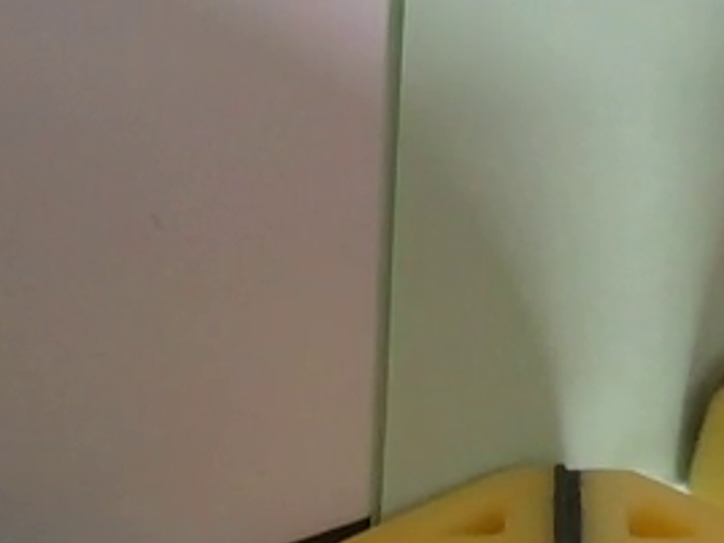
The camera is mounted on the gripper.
Depth of the surface at (x=225, y=398) from the viewer (meters)?

roughly 0.070 m

What's the range from the camera to the surface at (x=393, y=179) (meters)?

roughly 0.073 m

The surface at (x=79, y=309) — depth (meters)?

roughly 0.063 m

Find the distance between the surface at (x=322, y=52) and the camera. Answer in meters.

roughly 0.067 m

How far off is the surface at (x=398, y=366) from whoever took this picture (meters)?

roughly 0.078 m

Estimate how far from the lens the surface at (x=303, y=17) is. Answer in meters.

roughly 0.066 m

